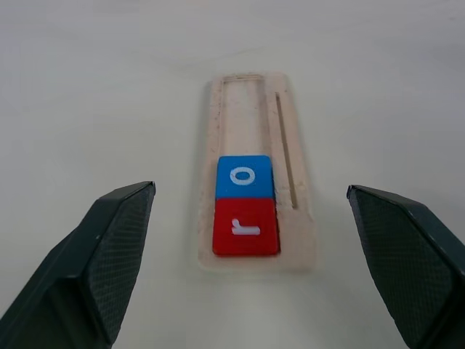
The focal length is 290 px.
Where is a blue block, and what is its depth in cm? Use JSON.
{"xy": [244, 176], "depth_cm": 15.2}
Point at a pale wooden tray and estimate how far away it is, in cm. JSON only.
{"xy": [252, 112], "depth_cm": 20.2}
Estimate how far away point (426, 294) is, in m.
0.06
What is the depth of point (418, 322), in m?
0.07
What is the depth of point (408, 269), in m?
0.07
